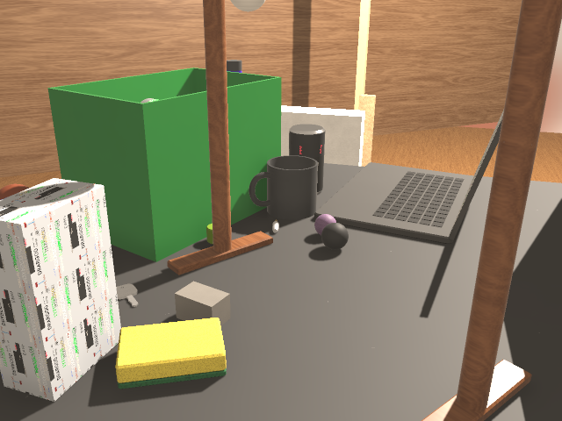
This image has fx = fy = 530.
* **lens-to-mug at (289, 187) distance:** 86.8 cm
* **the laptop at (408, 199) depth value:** 94.9 cm
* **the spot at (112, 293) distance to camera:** 54.9 cm
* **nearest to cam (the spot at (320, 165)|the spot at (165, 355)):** The spot at (165, 355)
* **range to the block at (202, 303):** 58.6 cm
